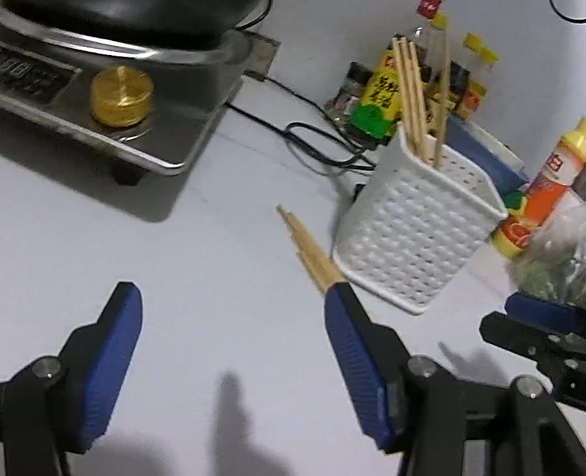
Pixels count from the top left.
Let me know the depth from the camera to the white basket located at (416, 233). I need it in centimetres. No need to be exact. Around 29 centimetres.
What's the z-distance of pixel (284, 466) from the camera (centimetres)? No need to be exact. Around 18 centimetres.
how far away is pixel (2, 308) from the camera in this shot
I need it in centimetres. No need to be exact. Around 17 centimetres.
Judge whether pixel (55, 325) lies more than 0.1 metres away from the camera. Yes.
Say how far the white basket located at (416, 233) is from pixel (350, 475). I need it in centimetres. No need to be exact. Around 18 centimetres.
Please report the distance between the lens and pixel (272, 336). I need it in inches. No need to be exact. Around 10 inches.
